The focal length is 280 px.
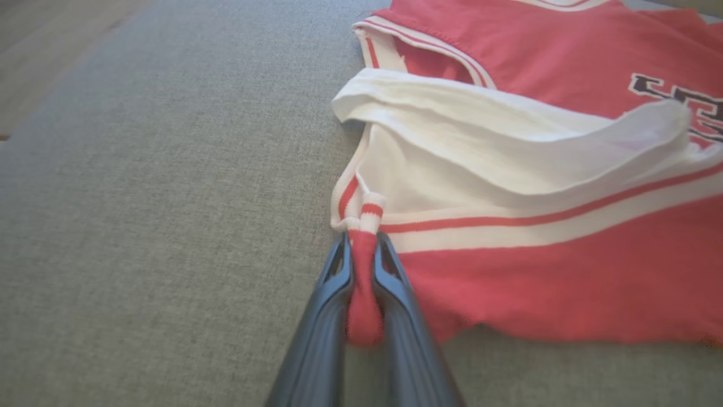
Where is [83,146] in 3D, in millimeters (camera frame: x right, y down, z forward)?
(-140, -24, 132)

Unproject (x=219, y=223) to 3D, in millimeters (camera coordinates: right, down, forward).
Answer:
(-57, 12, 110)

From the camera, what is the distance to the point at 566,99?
0.130 m

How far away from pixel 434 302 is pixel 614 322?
2.46 inches

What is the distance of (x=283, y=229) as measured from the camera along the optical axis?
10.8cm

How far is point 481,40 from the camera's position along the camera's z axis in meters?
0.159

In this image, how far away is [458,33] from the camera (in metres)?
0.162

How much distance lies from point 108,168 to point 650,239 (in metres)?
0.226

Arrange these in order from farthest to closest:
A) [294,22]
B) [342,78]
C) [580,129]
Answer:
[294,22] > [342,78] > [580,129]

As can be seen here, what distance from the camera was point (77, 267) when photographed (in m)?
0.103

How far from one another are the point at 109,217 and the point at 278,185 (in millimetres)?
73

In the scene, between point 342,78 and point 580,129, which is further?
point 342,78

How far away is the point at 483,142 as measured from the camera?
11.2 centimetres

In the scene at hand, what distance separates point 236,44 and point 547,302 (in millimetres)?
211

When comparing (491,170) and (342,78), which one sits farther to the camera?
(342,78)

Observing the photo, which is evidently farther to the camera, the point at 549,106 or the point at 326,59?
the point at 326,59

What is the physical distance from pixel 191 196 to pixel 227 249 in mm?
31

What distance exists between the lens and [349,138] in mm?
129

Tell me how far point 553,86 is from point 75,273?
8.97 inches

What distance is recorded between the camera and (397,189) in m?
0.109

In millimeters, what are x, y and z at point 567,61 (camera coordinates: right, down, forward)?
(114, -73, 146)

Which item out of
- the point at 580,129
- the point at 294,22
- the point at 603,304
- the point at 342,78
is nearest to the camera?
the point at 603,304

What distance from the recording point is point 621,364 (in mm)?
89
